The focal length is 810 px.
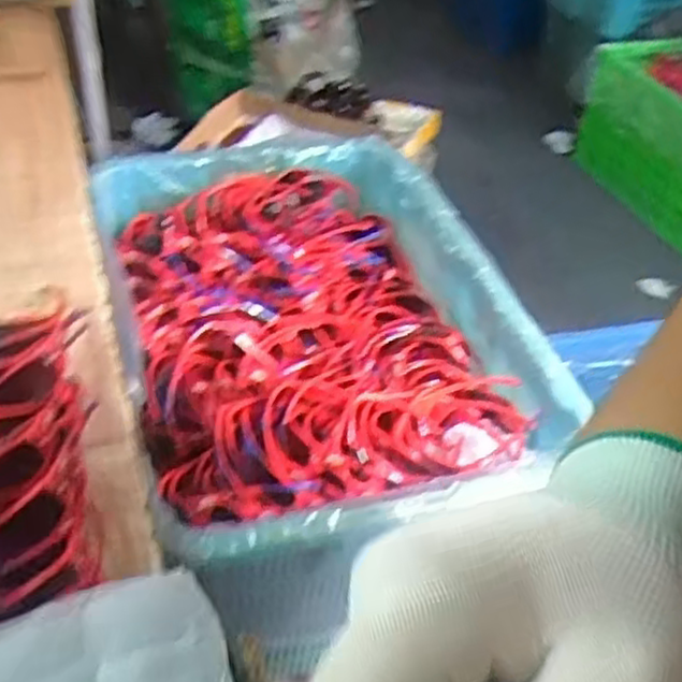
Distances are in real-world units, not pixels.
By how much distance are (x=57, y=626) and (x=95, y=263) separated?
1.741 feet

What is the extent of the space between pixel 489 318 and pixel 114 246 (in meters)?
0.487

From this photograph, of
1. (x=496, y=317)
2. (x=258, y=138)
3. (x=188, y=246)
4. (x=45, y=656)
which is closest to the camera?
(x=45, y=656)

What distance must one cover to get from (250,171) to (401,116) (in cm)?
109.5

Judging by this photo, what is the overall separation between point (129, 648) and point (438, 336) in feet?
2.121

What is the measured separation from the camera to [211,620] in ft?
1.444

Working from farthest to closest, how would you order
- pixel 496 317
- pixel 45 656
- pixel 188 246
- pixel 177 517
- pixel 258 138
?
pixel 258 138
pixel 188 246
pixel 496 317
pixel 177 517
pixel 45 656

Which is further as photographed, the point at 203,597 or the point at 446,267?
the point at 446,267

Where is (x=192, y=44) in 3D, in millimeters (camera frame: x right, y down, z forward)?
(-431, -862, 2367)

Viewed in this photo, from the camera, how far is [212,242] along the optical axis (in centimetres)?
108.4

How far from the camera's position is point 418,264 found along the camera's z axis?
108.2cm

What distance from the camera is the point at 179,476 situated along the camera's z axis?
82.1cm

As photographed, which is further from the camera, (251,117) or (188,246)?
(251,117)

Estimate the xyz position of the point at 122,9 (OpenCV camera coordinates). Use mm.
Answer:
(-548, -834, 2052)

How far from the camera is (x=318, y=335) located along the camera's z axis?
1.021 metres

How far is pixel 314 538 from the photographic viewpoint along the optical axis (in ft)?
2.279

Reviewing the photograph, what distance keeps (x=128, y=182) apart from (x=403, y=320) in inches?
17.07

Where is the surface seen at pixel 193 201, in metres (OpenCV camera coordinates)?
(-0.204, -0.193, 1.125)

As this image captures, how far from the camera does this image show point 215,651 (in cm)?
43.0

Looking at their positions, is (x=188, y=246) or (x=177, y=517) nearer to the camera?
(x=177, y=517)

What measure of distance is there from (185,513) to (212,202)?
1.826 feet

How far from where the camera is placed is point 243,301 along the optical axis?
3.367 ft

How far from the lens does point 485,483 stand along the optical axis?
0.754 meters
